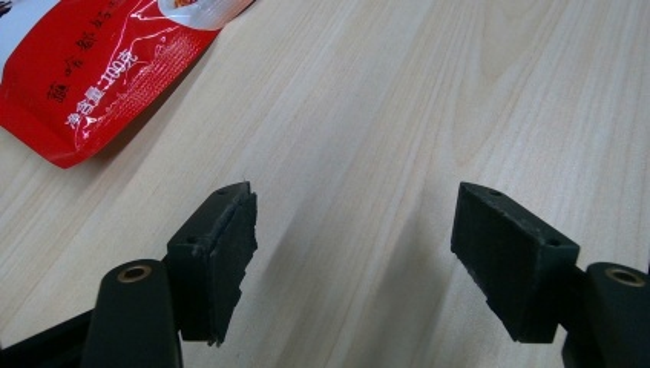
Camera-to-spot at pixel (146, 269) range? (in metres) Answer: 0.066 m
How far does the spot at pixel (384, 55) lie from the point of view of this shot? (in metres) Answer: 0.148 m
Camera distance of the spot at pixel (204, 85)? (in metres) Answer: 0.147 m
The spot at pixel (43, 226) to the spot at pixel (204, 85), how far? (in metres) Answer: 0.084 m
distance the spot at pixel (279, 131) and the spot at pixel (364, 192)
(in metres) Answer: 0.043 m
